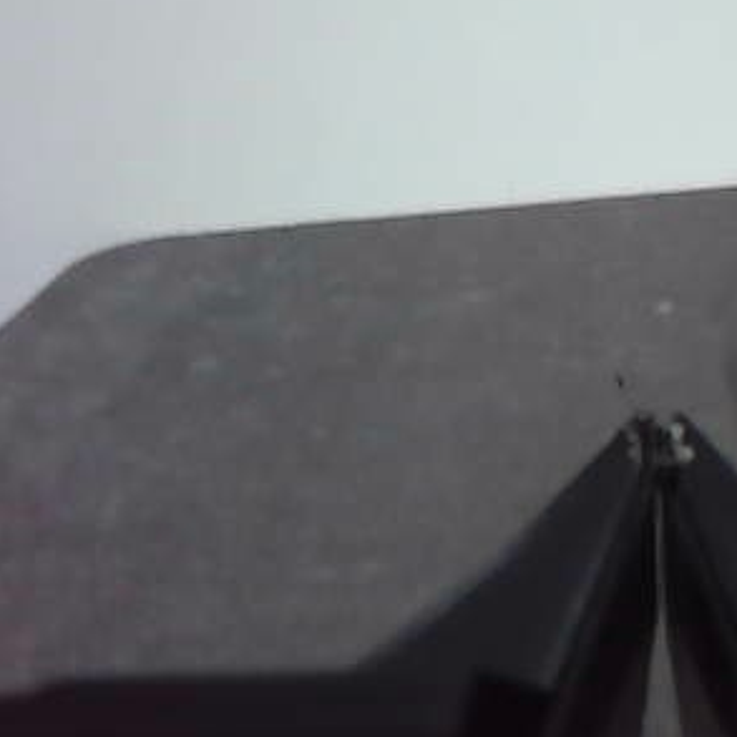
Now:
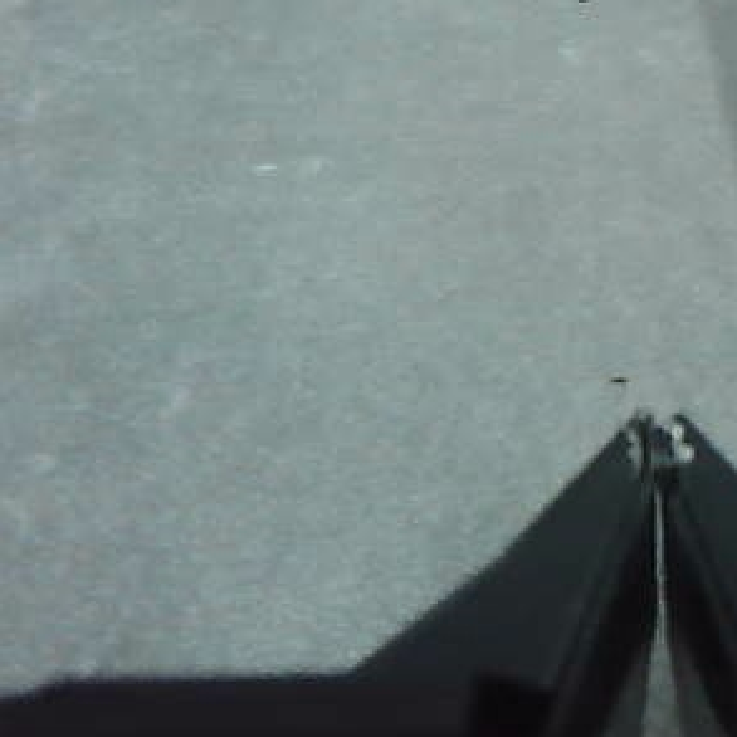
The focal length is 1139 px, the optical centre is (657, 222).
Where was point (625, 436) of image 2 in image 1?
on the gripper
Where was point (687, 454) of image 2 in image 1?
on the gripper
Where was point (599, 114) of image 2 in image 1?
hidden
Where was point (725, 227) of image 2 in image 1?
out of view
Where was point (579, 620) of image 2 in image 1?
on the gripper
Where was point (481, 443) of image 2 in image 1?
out of view
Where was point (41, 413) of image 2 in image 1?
out of view
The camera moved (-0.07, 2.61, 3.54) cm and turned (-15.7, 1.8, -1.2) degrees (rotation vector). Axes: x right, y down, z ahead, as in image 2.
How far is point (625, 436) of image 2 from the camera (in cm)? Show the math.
Match in image 1: it moves with the camera, so can't triangulate
Depth ≈ 12.4 cm
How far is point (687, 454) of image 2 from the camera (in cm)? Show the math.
Match in image 1: it moves with the camera, so can't triangulate
Depth ≈ 11.9 cm
